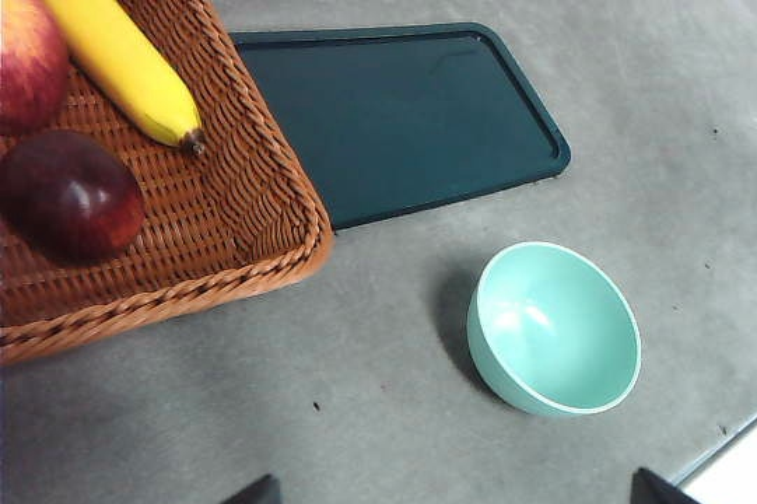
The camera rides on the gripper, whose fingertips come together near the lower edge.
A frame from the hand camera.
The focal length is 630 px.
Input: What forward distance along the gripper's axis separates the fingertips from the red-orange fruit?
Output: ~8.9 inches
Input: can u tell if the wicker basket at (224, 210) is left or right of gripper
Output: Left
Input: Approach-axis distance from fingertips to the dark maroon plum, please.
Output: ~7.4 inches
